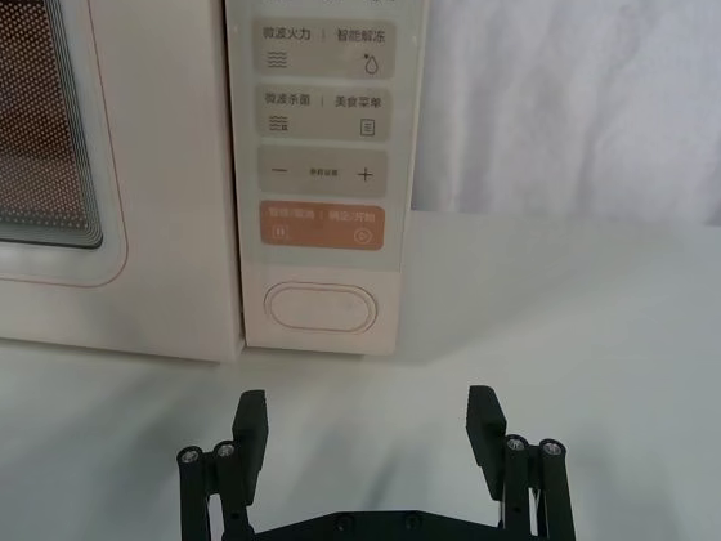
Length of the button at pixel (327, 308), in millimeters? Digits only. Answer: 57
